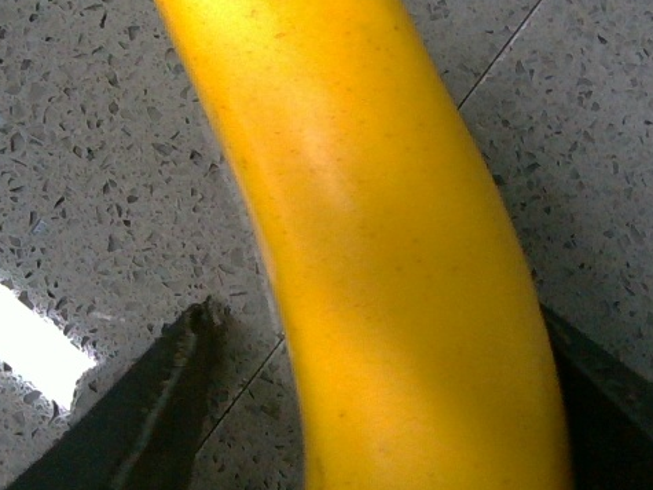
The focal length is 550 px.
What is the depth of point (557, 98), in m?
0.121
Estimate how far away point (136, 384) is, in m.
0.075
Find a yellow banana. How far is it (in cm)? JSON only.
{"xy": [425, 370], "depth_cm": 6.5}
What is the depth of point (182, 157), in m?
0.111
